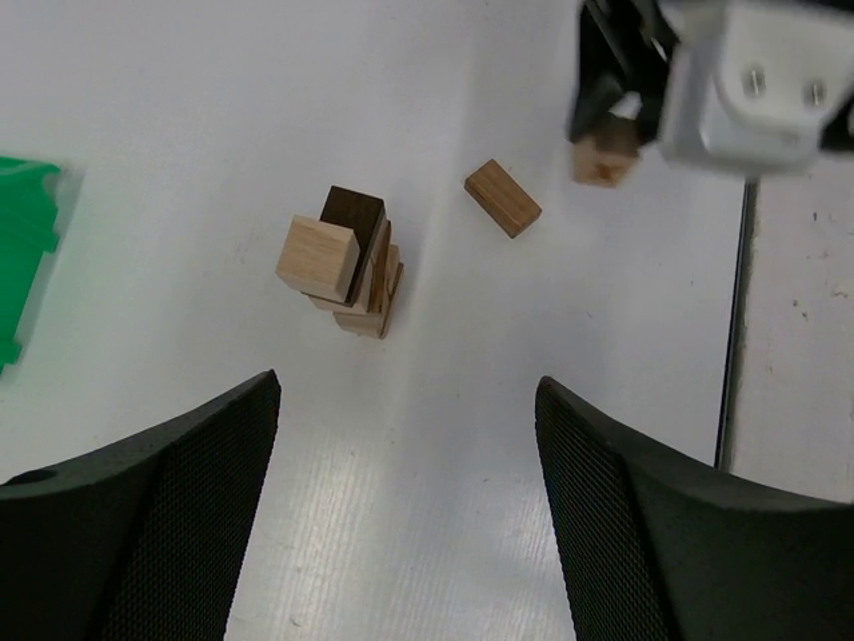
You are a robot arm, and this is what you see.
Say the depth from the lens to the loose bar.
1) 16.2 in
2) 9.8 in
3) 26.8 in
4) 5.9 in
1) 16.2 in
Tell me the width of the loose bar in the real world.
1.3 in
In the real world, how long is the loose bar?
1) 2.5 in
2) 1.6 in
1) 2.5 in
